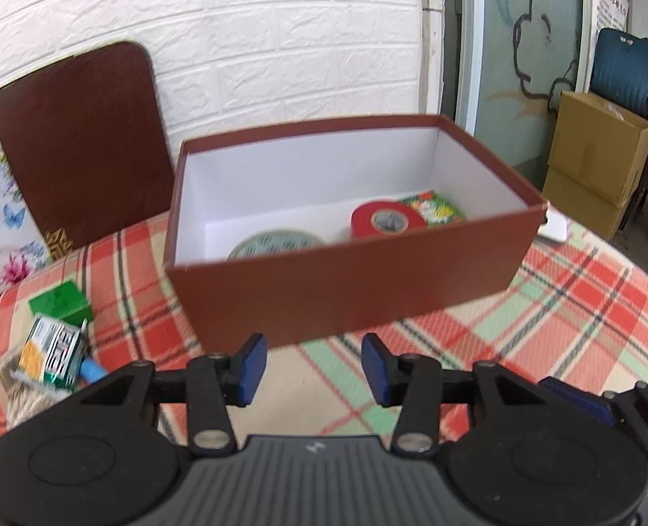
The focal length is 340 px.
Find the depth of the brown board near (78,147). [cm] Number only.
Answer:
31.3
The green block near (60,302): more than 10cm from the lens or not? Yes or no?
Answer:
yes
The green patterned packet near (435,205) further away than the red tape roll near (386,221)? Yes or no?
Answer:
yes
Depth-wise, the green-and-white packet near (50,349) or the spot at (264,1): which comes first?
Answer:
green-and-white packet near (50,349)
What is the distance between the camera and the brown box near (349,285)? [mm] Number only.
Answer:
222
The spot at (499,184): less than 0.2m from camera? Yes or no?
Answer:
no
